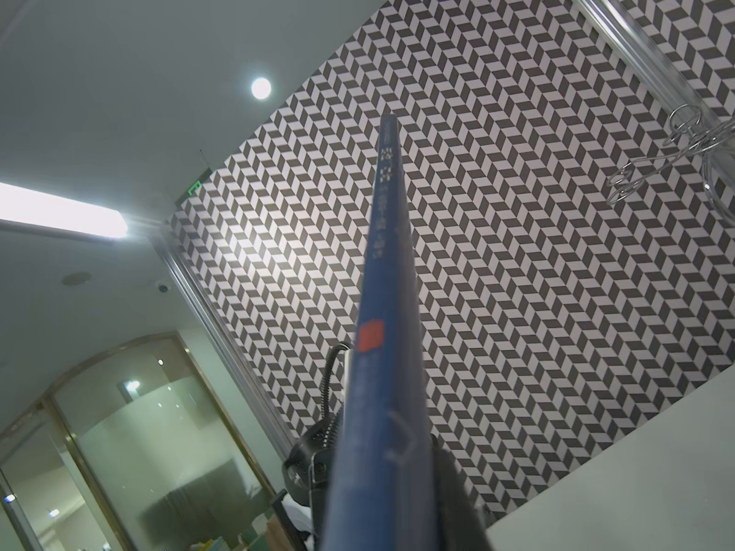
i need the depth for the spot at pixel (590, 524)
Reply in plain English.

The distance from the camera to the spot at pixel (590, 524) is 41.1 centimeters.

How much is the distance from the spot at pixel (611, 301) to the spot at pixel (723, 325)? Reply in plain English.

The estimated distance from the spot at pixel (723, 325) to the spot at pixel (611, 301) is 17.7 centimeters.

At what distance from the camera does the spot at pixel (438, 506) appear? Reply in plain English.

The camera is separated from the spot at pixel (438, 506) by 6.4 centimeters.

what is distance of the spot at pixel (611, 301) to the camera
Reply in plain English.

The range from the camera to the spot at pixel (611, 301) is 53.7 centimeters.

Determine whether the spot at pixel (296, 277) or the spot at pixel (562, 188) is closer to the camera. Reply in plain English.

Measured from the camera, the closer of the spot at pixel (296, 277) and the spot at pixel (562, 188) is the spot at pixel (562, 188).

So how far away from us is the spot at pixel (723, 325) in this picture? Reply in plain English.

From the viewpoint of this photo, the spot at pixel (723, 325) is 49.6 centimeters away.

